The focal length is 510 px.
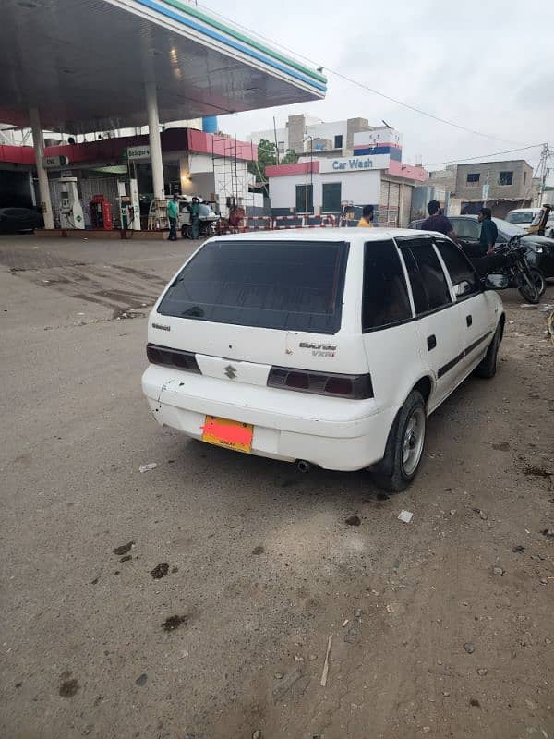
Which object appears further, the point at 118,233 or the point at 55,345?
the point at 118,233

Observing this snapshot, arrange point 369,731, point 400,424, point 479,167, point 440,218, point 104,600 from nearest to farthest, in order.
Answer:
point 369,731
point 104,600
point 400,424
point 440,218
point 479,167

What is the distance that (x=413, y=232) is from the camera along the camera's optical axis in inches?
150

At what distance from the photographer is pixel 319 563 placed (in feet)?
8.78

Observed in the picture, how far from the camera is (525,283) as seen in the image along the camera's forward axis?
31.9 ft

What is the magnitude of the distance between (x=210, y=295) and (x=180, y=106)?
2609 cm

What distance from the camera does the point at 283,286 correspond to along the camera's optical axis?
10.1 ft

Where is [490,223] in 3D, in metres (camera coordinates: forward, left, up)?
(9.72, -4.09, 2.80)

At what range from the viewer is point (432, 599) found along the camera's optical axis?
7.95ft

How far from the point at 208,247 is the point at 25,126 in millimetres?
33044

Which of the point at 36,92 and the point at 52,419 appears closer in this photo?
the point at 52,419

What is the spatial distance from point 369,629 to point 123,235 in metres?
20.7

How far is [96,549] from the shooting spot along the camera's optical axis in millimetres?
2820

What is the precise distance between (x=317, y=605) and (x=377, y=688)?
48 cm

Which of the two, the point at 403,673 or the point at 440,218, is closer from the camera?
the point at 403,673

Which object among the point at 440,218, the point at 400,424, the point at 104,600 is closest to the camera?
the point at 104,600

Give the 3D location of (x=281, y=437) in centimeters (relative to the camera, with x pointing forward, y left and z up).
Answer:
(291, -2, -39)

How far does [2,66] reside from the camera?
18297 millimetres

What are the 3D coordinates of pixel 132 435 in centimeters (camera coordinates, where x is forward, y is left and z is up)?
(422, 120, -55)

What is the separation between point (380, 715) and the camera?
1875mm

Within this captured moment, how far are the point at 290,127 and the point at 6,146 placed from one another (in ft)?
149

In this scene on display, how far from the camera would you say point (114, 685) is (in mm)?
2018

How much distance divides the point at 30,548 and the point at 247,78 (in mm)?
21069
